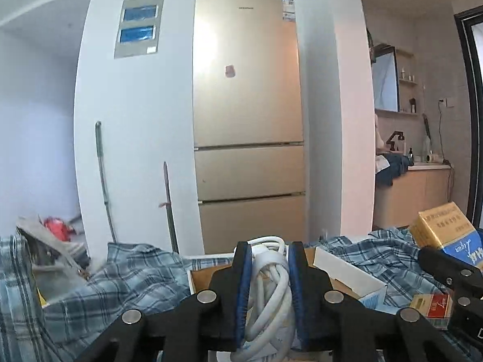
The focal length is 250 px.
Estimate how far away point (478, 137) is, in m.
1.446
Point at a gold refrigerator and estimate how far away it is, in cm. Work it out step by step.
Location: (248, 126)
Edges: (194, 124), (301, 119)
Size in the image = √((301 - 194)² + (124 - 119)²) = 107 px
Actual size ≈ 50.9 cm
Depth = focal length · actual size / size in the image = 250 · 50.9 / 107 = 118.9 cm
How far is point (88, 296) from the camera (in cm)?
24.2
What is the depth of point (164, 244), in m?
1.605
